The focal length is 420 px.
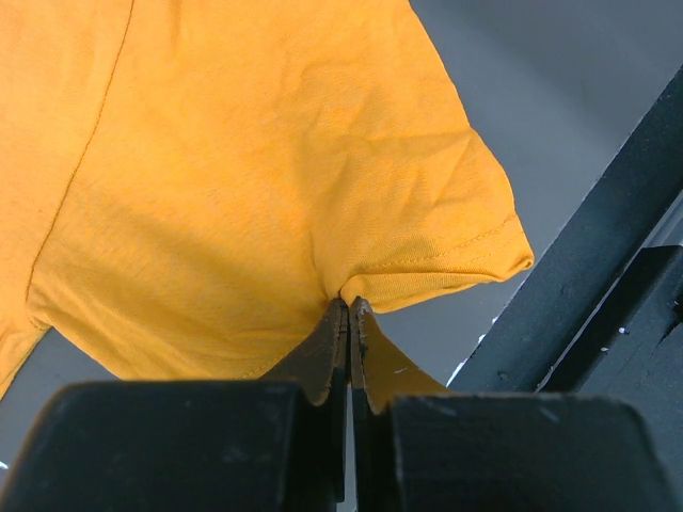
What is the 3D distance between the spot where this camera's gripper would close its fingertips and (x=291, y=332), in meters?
0.022

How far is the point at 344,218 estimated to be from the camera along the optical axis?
14.3cm

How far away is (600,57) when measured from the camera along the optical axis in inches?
5.97

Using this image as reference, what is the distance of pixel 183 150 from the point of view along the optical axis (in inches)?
5.75

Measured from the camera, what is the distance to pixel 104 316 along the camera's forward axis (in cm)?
14.2

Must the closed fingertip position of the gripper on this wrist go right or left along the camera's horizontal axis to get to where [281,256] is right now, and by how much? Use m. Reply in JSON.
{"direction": "left", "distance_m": 0.024}

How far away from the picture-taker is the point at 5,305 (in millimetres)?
143

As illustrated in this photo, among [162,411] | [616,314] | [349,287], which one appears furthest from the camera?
[616,314]

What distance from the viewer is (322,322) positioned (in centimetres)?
11.9

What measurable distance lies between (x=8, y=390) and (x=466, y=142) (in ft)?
0.610

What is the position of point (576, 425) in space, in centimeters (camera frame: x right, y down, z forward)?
(1.8, 1.3, 3.2)

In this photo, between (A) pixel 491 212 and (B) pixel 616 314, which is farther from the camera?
(B) pixel 616 314

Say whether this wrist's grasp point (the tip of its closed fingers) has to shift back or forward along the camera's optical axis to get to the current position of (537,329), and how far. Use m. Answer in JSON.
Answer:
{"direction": "forward", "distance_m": 0.024}

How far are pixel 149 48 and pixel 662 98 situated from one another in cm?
20.0

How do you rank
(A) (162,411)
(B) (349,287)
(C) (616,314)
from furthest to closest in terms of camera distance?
1. (C) (616,314)
2. (B) (349,287)
3. (A) (162,411)

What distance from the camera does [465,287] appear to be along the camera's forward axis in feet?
0.485

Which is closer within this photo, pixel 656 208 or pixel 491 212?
pixel 491 212

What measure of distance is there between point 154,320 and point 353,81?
10.9cm

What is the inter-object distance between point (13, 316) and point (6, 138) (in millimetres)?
61

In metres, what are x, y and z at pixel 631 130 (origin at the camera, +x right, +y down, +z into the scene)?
(0.106, -0.047, 0.153)

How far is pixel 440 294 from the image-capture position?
146 millimetres

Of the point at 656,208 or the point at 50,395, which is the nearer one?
the point at 50,395

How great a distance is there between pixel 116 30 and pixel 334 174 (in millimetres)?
88

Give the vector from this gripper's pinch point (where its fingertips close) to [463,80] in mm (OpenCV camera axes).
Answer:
(41, -83, 1)

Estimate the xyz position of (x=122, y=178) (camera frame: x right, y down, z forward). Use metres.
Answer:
(-0.079, -0.027, 0.145)

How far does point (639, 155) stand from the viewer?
0.563 ft

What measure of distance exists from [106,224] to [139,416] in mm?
133
